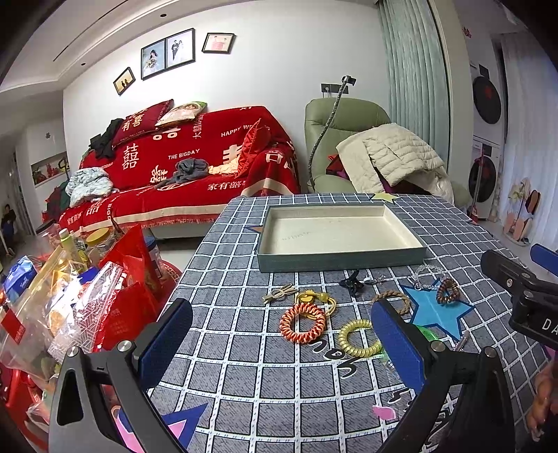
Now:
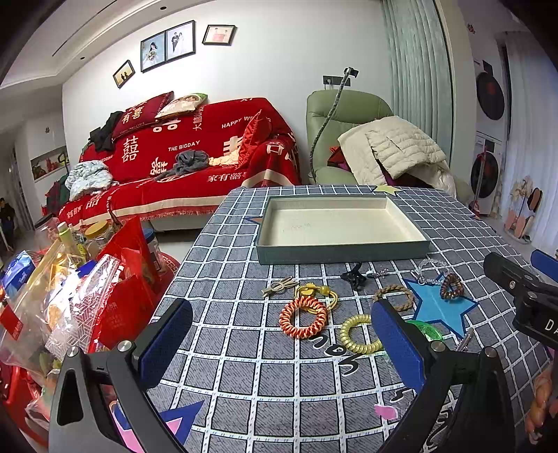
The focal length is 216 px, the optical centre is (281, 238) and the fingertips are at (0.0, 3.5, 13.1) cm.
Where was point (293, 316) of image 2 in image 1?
[293, 322]
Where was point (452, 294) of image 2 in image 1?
[448, 299]
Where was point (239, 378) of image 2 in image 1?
[241, 381]
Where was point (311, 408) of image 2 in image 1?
[312, 410]
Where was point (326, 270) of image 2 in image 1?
[325, 278]
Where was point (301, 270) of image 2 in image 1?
[301, 277]
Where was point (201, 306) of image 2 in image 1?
[203, 313]
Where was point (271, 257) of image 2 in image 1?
[271, 265]
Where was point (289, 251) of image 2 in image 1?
[289, 259]
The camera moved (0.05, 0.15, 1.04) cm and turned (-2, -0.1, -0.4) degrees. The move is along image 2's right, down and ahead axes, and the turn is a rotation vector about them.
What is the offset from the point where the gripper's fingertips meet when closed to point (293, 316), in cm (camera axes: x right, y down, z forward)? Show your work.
Same point in image 1: (293, 322)
Lens distortion: small
Without the rotation = (293, 322) rotated by (2, 0.1, 0.4) degrees = (293, 314)
Shift in y = 314 − 316 = -2 px, too small to triangulate
Depth ≈ 24.6 cm
Right of the camera ≈ 1.4 cm
Down from the camera ≈ 9.4 cm
From the fingertips = (right, down, depth) − fingertips = (1.4, 9.4, 24.6) − (0.0, 3.5, 13.1) = (1.4, 5.9, 11.5) cm
Would the fingertips close on that exact spot? no
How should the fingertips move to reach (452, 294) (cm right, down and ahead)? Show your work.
Same point in image 1: (448, 299)
Lens distortion: too large to triangulate
Depth ≈ 22.6 cm
Right of the camera ≈ 24.2 cm
Down from the camera ≈ 7.9 cm
From the fingertips = (right, down, depth) − fingertips = (24.2, 7.9, 22.6) − (0.0, 3.5, 13.1) = (24.2, 4.4, 9.5) cm
Would the fingertips close on that exact spot? no
